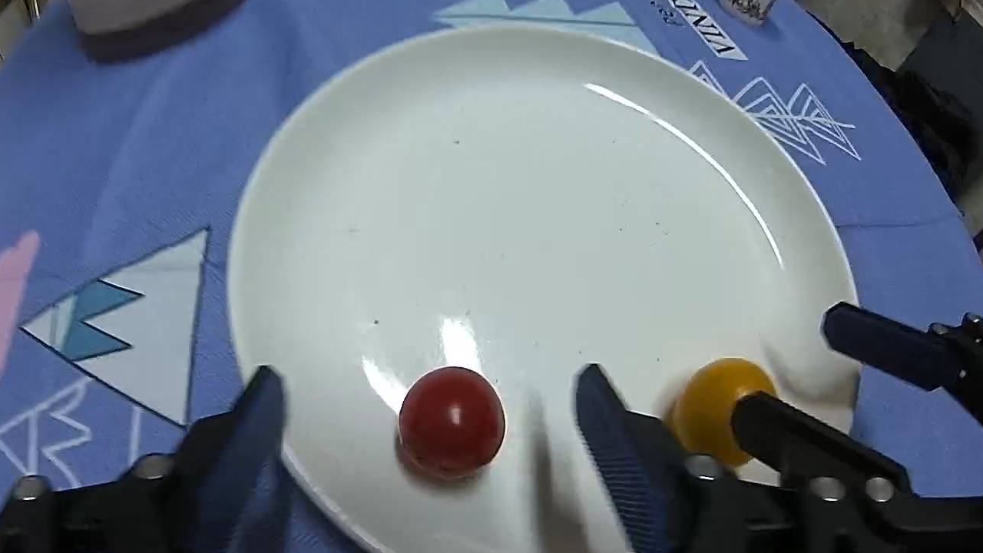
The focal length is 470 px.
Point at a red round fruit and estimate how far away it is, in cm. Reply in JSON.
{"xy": [450, 421], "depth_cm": 12.1}
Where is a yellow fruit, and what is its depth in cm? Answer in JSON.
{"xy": [721, 409], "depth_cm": 11.9}
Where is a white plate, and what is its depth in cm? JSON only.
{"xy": [506, 156], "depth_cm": 21.5}
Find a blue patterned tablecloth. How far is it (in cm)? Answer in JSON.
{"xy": [122, 156], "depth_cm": 22.5}
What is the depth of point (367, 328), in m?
0.166
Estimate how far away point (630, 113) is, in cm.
22.8
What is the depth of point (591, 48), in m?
0.227
